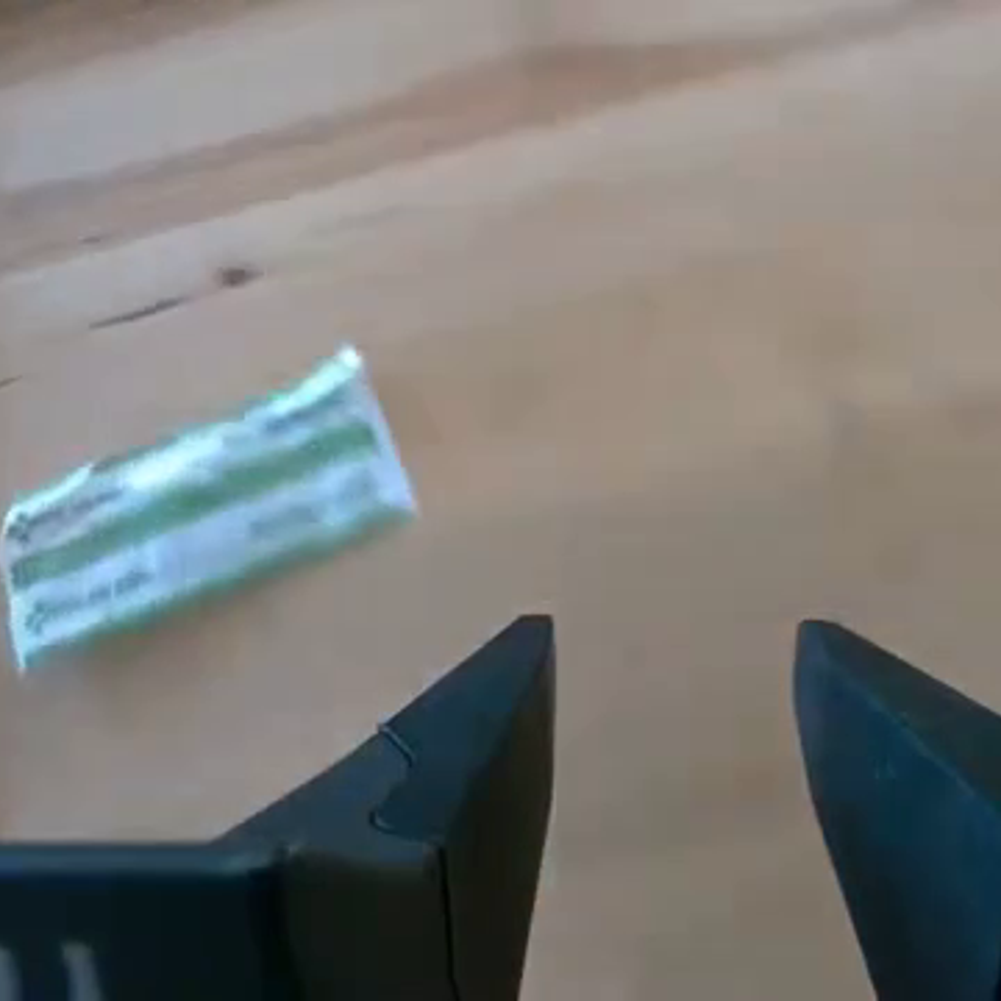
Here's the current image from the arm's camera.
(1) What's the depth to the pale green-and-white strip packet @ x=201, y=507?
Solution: Approximately 199 mm
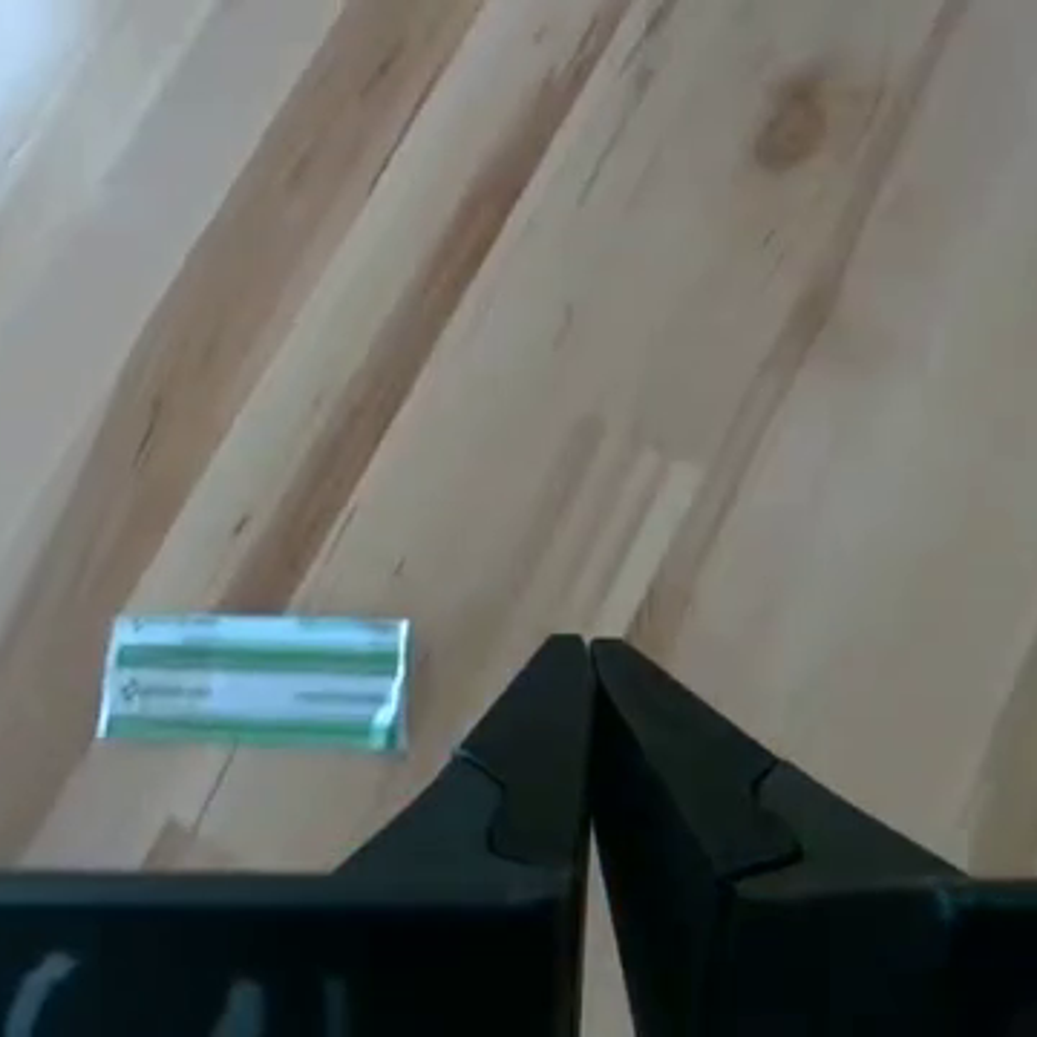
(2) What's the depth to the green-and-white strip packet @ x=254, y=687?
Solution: Approximately 262 mm
